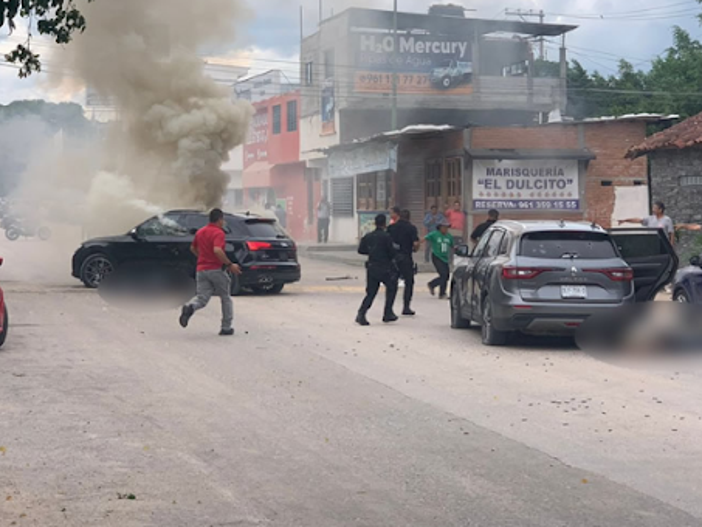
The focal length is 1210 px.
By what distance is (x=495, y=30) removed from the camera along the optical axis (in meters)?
56.8

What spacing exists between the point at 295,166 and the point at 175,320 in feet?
134

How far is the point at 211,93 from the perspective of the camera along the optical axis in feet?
118

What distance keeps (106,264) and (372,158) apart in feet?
59.9

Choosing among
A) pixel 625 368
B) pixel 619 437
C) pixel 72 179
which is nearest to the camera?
pixel 619 437

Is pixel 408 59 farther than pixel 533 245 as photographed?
Yes

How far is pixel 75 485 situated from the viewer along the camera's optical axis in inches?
290

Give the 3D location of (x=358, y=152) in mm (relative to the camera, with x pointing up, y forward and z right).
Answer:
(3875, 42156, 271)

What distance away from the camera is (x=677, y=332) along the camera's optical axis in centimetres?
1483

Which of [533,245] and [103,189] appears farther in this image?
[103,189]

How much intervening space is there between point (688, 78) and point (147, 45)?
27926 mm

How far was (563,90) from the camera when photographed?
5818cm

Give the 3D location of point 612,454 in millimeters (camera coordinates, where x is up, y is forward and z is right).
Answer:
(-1314, 8250, 1797)

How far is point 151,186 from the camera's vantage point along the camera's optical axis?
35.1m

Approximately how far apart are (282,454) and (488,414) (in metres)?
2.32

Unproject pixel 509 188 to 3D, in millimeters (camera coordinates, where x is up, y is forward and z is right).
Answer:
(2153, 34473, 4528)

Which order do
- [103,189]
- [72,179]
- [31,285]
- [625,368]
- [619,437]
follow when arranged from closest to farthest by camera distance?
1. [619,437]
2. [625,368]
3. [31,285]
4. [103,189]
5. [72,179]

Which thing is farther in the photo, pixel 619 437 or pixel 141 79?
pixel 141 79

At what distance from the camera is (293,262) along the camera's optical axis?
2295 cm

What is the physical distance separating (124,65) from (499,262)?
21670 millimetres

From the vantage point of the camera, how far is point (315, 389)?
11302 millimetres

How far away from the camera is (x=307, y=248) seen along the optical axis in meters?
42.2

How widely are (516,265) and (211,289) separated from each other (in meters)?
4.21
